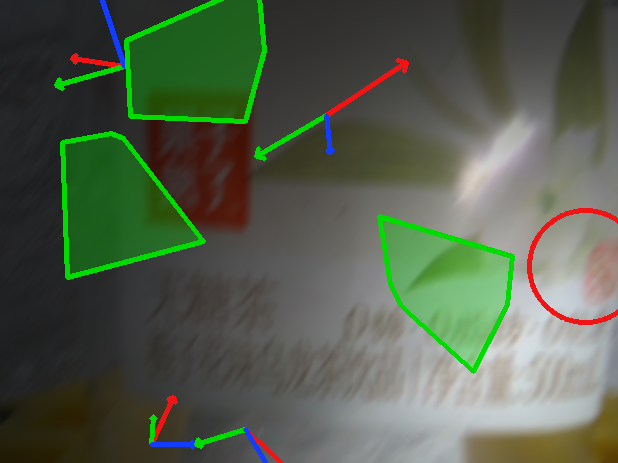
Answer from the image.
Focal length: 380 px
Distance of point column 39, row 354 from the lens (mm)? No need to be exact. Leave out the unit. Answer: 214
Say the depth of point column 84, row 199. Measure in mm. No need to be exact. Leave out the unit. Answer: 247
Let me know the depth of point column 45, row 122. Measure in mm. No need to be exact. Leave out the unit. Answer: 268
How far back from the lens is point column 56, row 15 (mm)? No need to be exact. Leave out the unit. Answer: 304
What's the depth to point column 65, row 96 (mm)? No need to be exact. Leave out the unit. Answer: 275
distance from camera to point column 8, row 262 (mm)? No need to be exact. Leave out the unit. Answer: 234
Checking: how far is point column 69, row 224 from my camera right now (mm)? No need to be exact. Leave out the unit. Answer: 241
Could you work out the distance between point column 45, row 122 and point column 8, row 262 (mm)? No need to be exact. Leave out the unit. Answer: 103
